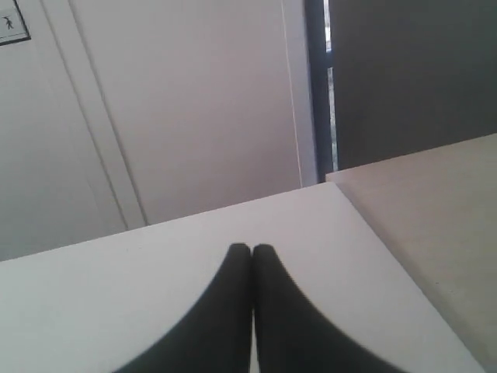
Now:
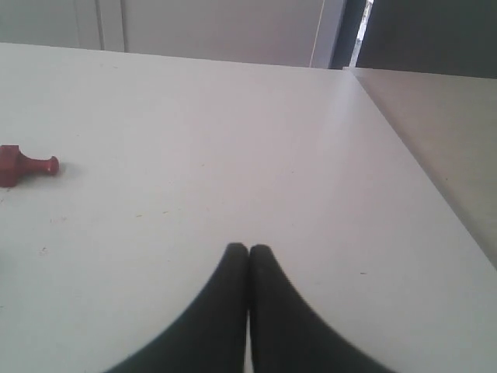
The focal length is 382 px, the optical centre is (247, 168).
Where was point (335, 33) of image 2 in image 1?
[311, 140]
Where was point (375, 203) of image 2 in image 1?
[382, 336]
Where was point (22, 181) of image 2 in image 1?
out of view
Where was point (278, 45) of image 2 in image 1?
[266, 162]
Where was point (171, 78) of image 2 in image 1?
[187, 242]
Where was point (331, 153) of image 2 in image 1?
[336, 287]
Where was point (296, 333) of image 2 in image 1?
on the gripper
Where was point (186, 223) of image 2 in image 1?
out of view
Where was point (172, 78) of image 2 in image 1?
[187, 241]
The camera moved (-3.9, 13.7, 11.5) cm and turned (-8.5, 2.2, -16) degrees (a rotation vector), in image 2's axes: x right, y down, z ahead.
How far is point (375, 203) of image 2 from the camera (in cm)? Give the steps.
In image 1: (382, 336)
Lens distortion: small
With the camera's turn undone = (382, 336) rotated by (8.5, -2.2, 16) degrees = (318, 297)
Parallax in y = 297 - 203 = 94 px
Pixels from centre = 297 - 168 = 129 px
Depth = (focal length · move down - pixels from centre · move ahead) / parallax = (382 · 13.7 - 129 · 11.5) / 94 = (5233.4 - 1483.5) / 94 = 3749.9 / 94 = 39.9 cm
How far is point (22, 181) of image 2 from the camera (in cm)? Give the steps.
In image 1: out of view, so can't triangulate
Depth by eye ≈ 38.6 cm
